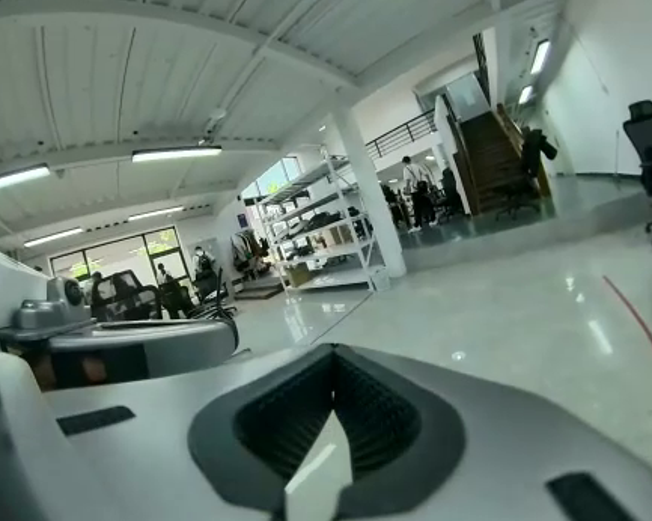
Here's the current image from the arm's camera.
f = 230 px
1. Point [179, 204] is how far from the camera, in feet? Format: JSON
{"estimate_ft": 14.8}
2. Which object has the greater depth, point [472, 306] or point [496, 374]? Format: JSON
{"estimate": "point [472, 306]"}
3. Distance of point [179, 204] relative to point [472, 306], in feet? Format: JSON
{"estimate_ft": 18.2}
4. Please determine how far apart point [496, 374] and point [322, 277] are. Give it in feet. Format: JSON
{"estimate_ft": 10.0}
